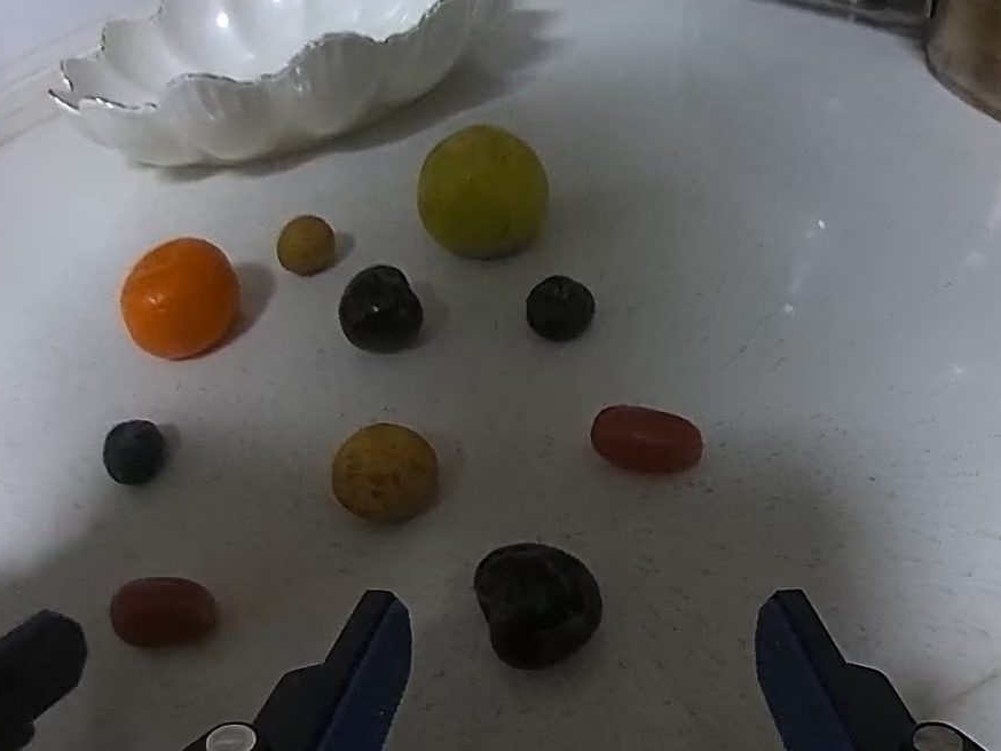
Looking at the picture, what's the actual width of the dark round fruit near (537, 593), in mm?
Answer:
25 mm.
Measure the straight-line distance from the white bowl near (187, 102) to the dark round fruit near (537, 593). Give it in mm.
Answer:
253 mm.
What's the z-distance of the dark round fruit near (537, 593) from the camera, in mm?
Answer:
148 mm.
